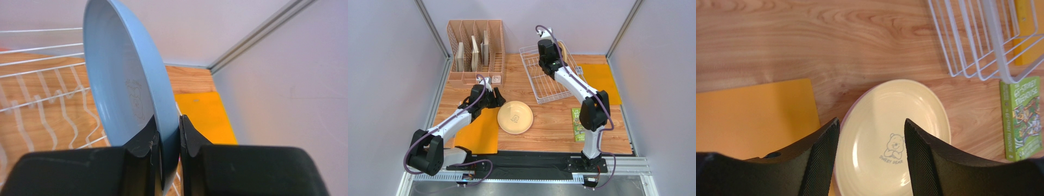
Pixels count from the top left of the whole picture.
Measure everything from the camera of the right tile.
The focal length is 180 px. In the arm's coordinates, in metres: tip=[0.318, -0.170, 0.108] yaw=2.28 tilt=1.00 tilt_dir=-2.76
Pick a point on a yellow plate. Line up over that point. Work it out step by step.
Yellow plate: pixel (917, 106)
Going straight down, the gripper lands at: (845, 117)
Gap right in the picture ≈ 0.126 m
Gap up in the picture ≈ 0.015 m
Picture right, in the arm's axes = (cos(yaw), sin(yaw)) = (cos(2.28), sin(2.28)) = (-0.651, 0.759)
Picture up, in the arm's axes = (-sin(yaw), cos(yaw)) = (-0.759, -0.651)
Move = gap right * picture right + gap up * picture up = 0.126 * (-0.651, 0.759) + 0.015 * (-0.759, -0.651) = (-0.093, 0.086) m
Goal = tip + move = (0.318, -0.170) + (-0.093, 0.086) = (0.225, -0.084) m
Distance to move = sqrt((-0.093)^2 + 0.086^2) = 0.127 m
Lined up to begin with (within 0.02 m)? 0.127 >= 0.02, so no
